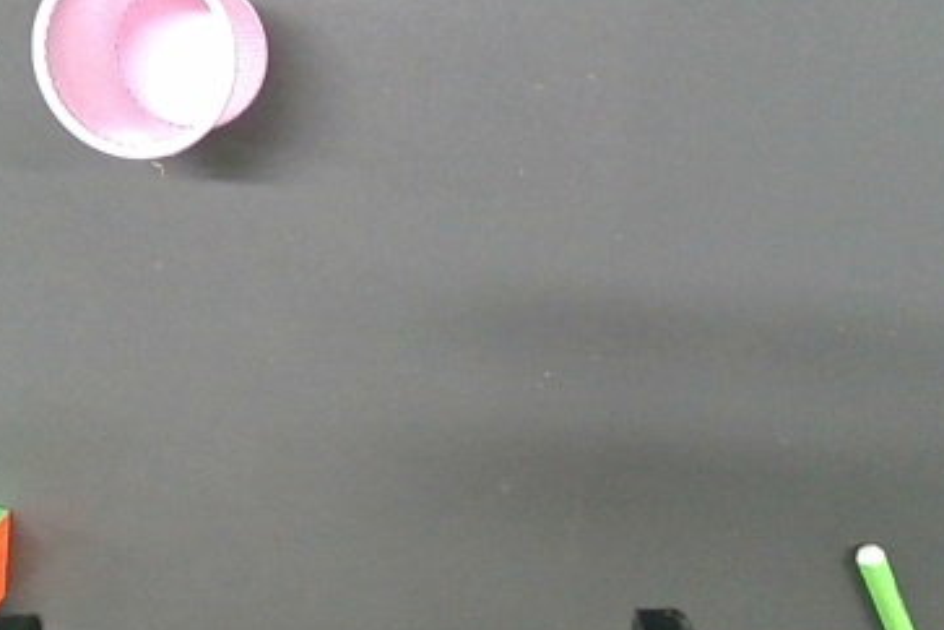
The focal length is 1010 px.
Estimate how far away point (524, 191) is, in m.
0.538
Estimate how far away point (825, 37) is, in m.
0.512
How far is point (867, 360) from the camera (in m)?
0.550
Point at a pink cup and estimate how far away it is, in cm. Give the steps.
Position in the image: (146, 45)
Edge pixels: (40, 10), (248, 104)
Size in the image = √((248 − 40)² + (104 − 10)²) = 228 px
Actual size ≈ 10.9 cm
Distance from the camera = focal length × actual size / size in the image = 1010 × 10.9 / 228 = 48.3 cm
